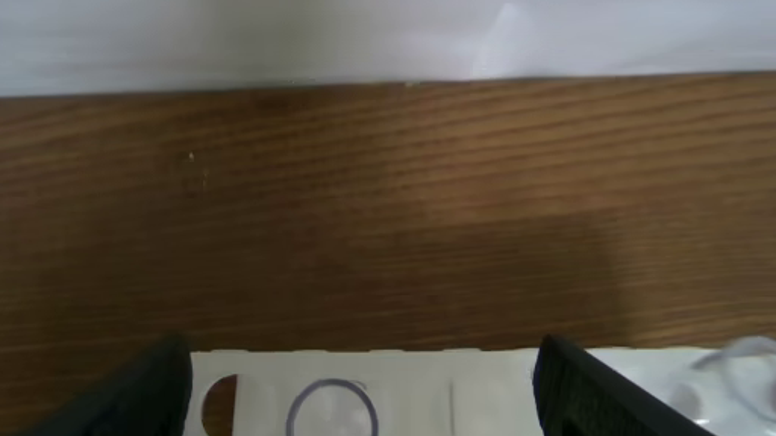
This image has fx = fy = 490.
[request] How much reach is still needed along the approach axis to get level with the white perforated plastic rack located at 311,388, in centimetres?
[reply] about 7 cm
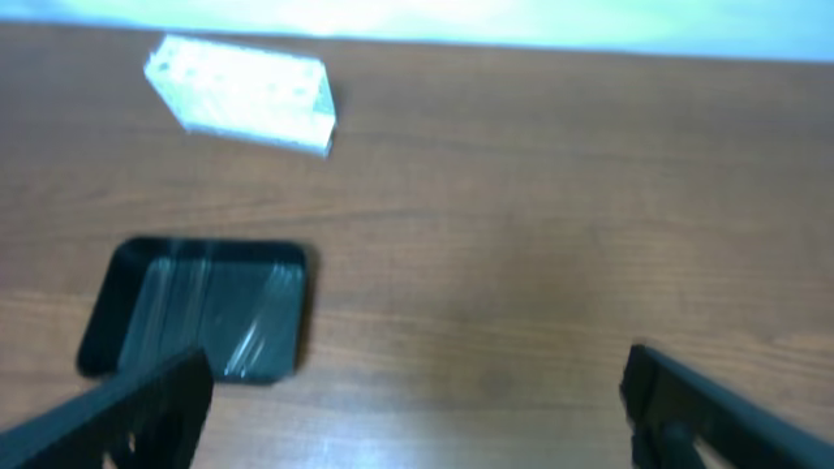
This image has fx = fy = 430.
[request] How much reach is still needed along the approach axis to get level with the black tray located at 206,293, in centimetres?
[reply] about 24 cm
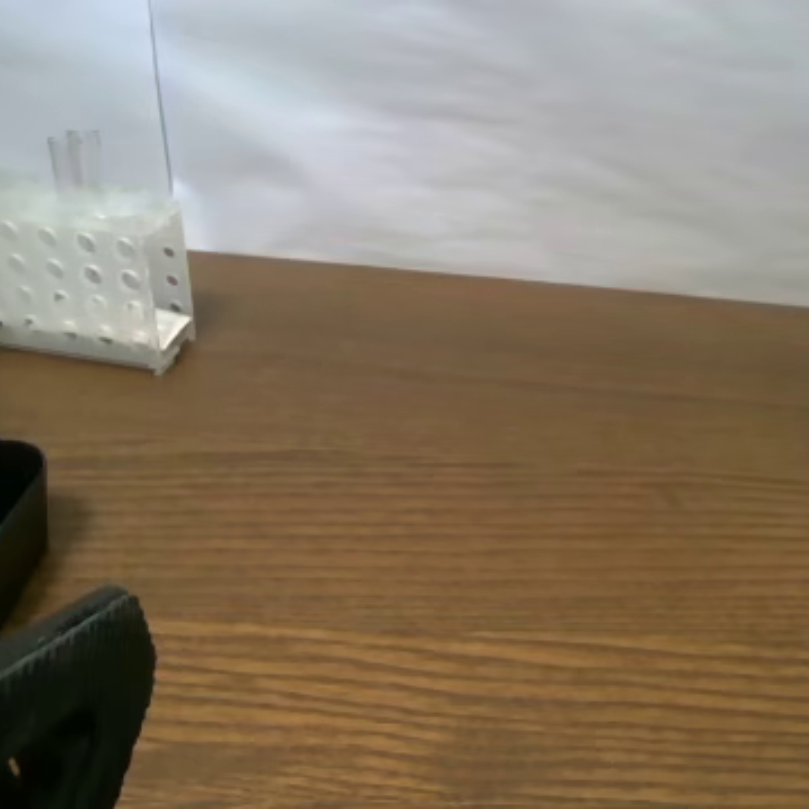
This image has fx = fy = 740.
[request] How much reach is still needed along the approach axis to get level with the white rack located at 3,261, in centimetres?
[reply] about 30 cm
